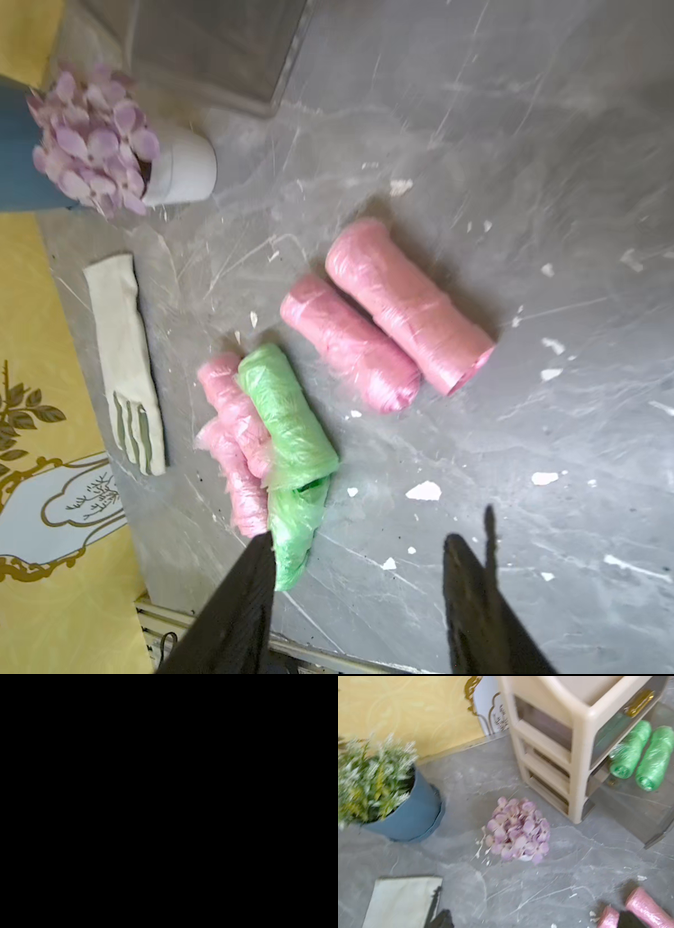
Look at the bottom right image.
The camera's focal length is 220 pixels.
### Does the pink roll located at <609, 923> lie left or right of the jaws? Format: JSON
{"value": "right"}

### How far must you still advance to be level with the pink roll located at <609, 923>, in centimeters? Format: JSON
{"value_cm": 14.7}

